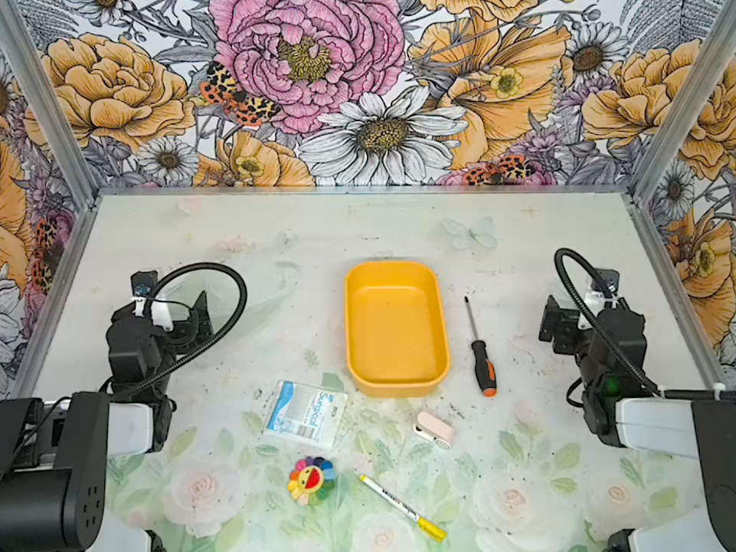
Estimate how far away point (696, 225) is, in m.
1.100
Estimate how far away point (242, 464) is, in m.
0.875
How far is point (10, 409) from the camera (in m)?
0.503
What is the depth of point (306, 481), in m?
0.840
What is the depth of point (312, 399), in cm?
92.7
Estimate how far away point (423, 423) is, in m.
0.877
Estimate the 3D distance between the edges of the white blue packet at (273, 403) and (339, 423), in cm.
10.9
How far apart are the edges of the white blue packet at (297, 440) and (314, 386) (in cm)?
8.7
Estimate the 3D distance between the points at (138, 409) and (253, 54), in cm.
64.8
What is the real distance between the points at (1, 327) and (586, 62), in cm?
111.8
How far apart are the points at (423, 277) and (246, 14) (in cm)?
54.0
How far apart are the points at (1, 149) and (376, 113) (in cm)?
66.4
